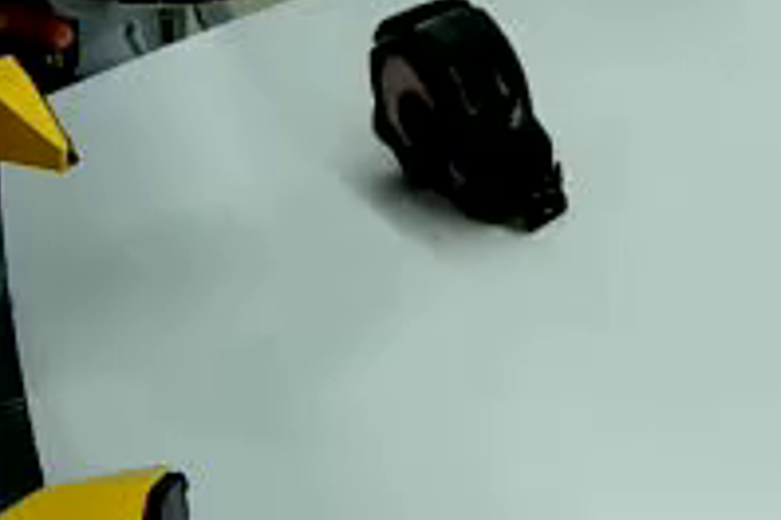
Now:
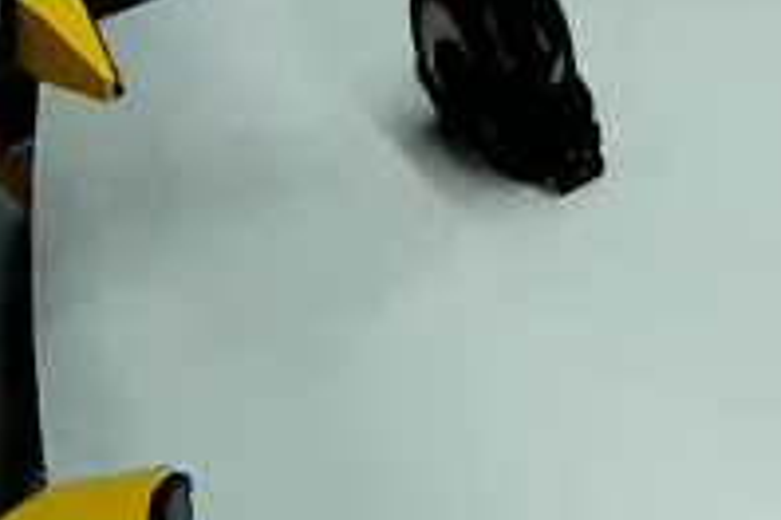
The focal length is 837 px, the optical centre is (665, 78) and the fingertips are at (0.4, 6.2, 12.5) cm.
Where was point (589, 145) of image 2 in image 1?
[552, 185]
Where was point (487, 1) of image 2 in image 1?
[448, 54]
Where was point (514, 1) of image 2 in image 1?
[474, 52]
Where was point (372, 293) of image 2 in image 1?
[354, 336]
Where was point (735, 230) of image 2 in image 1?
[696, 254]
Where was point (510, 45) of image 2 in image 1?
[473, 93]
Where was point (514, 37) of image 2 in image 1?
[476, 86]
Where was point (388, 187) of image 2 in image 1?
[357, 237]
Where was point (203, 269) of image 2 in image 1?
[183, 324]
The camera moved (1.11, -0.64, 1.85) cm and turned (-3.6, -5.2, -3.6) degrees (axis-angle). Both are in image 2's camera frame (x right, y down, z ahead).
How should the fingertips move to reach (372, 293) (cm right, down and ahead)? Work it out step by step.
Match in image 1: (354, 336)
Lens distortion: too large to triangulate
Depth ≈ 27.8 cm
Right of the camera ≈ -10.4 cm
Down from the camera ≈ 7.6 cm
From the fingertips = (right, down, depth) - fingertips = (-10.4, 7.6, 27.8) - (0.4, 6.2, 12.5) = (-10.8, 1.4, 15.3) cm
Would the fingertips close on that exact spot? no
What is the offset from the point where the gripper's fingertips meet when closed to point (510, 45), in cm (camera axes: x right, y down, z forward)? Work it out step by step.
Match in image 1: (473, 93)
Lens distortion: too large to triangulate
Depth ≈ 32.1 cm
Right of the camera = (x - centre x) × depth / focal length = (510 - 665) × 32.1 / 837 = -5.9 cm
Down from the camera = (y - centre y) × depth / focal length = (45 - 78) × 32.1 / 837 = -1.3 cm
From the fingertips = (right, down, depth) - fingertips = (-5.9, -1.3, 32.1) - (0.4, 6.2, 12.5) = (-6.3, -7.5, 19.6) cm
Would the fingertips close on that exact spot? no
